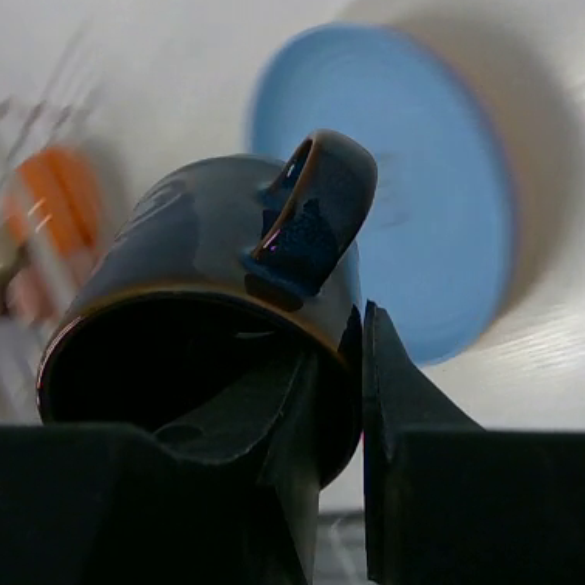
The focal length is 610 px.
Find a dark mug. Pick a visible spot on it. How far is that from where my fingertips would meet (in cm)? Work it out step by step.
Where the fingertips would meet: at (346, 318), depth ≈ 14.9 cm
Dark mug: at (234, 254), depth ≈ 12.0 cm
Ahead = object depth - fingertip depth = 12.0 - 14.9 = -2.9 cm
Right of the fingertips ≈ -2.1 cm
Down from the fingertips ≈ -1.6 cm
Total distance = √(ahead² + right² + down²) = √((-2.9)² + (-2.1)² + (-1.6)²) = 3.9 cm
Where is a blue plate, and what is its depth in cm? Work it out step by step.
Position in the image: (437, 237)
Edge pixels: (296, 38), (500, 301)
Apparent size = √((500 - 296)² + (301 - 38)²) = 333 px
Physical size ≈ 18.0 cm
Distance from the camera = focal length · physical size / apparent size = 610 · 18.0 / 333 = 33.0 cm
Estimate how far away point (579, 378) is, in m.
0.33
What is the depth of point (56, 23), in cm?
58.4
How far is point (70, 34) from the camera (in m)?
0.57
